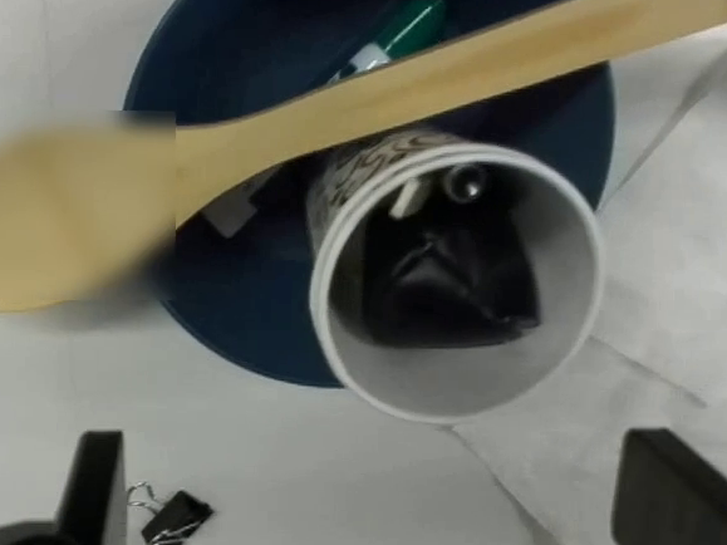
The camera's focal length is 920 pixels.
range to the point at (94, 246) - 31 centimeters
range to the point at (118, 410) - 42 centimeters
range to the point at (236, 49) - 37 centimeters
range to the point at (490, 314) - 31 centimeters
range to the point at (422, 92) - 32 centimeters
